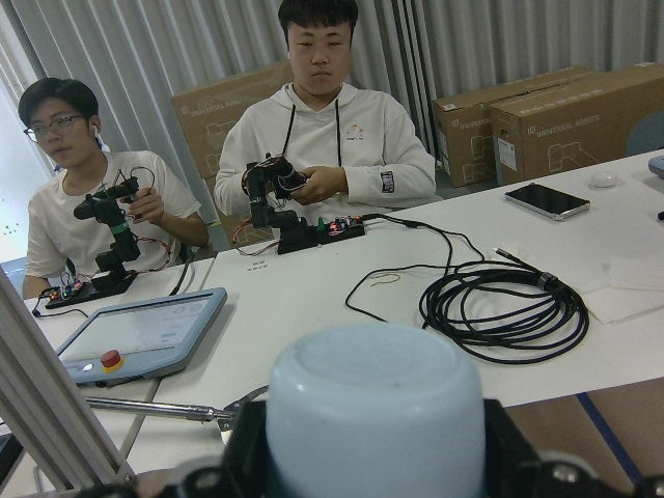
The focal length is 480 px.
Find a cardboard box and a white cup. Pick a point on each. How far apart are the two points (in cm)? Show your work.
Cardboard box: pixel (462, 114), depth ≈ 278.5 cm
White cup: pixel (377, 405), depth ≈ 10.7 cm
Gap across the image ≈ 109.0 cm
Depth gap = 278.5 − 10.7 = 267.8 cm
Total distance = √(gap across the image² + depth gap²) = √(109.0² + 267.8²) = 289.1 cm
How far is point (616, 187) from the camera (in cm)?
94.5
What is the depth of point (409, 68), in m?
3.05
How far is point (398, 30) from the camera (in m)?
2.95
